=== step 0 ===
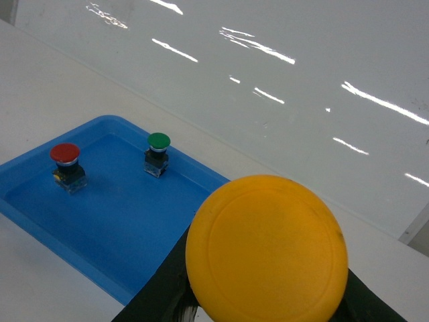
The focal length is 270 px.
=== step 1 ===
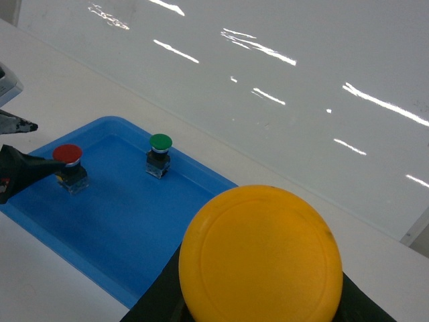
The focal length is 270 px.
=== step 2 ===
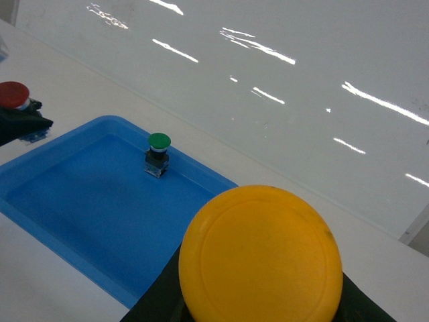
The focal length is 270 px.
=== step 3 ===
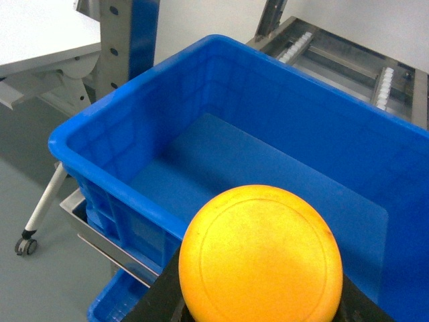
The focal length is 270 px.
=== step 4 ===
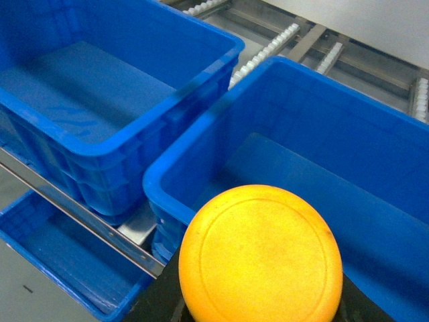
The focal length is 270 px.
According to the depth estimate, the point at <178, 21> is 46 centimeters from the camera.
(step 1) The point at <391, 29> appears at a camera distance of 47 centimeters.
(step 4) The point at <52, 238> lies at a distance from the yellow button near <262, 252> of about 96 centimeters.
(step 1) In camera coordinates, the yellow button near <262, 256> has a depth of 6 centimeters.
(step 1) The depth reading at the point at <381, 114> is 51 centimeters.
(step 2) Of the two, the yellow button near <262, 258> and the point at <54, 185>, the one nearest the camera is the yellow button near <262, 258>.
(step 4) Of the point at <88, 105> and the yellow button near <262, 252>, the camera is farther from the point at <88, 105>.
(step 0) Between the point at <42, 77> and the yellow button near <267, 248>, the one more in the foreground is the yellow button near <267, 248>.
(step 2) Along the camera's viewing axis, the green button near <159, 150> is 44 centimeters out.
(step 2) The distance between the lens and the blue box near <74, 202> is 41 centimeters.
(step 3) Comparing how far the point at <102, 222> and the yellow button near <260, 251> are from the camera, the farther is the point at <102, 222>.
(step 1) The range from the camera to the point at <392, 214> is 55 centimeters.
